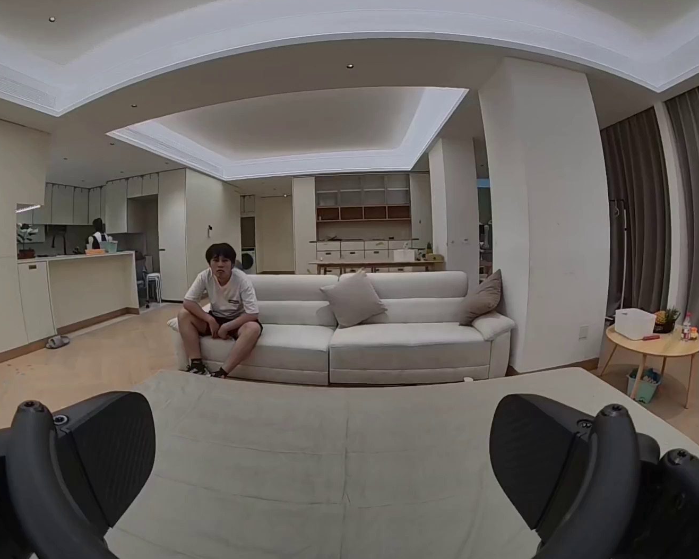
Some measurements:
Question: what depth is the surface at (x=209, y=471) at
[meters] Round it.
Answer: Around 0.7 m.

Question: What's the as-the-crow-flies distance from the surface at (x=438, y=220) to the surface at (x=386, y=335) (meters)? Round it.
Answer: Around 2.5 m.

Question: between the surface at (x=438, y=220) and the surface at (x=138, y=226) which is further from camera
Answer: The surface at (x=138, y=226).

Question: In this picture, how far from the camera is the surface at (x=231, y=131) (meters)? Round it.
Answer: Around 3.8 m.

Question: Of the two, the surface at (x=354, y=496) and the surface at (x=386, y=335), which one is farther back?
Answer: The surface at (x=386, y=335).

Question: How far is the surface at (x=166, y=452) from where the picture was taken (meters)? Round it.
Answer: Around 0.7 m.

